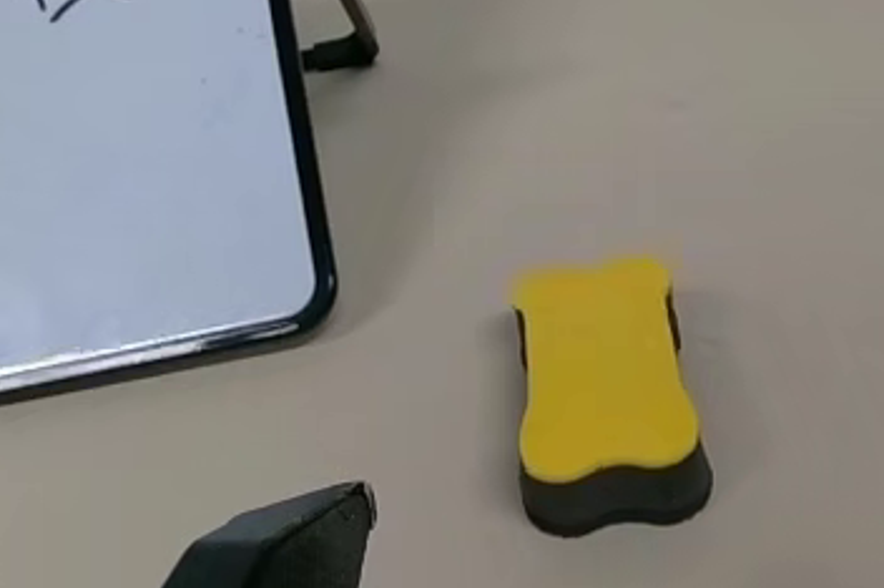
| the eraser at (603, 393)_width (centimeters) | 3.1 |
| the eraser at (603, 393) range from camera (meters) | 0.187 |
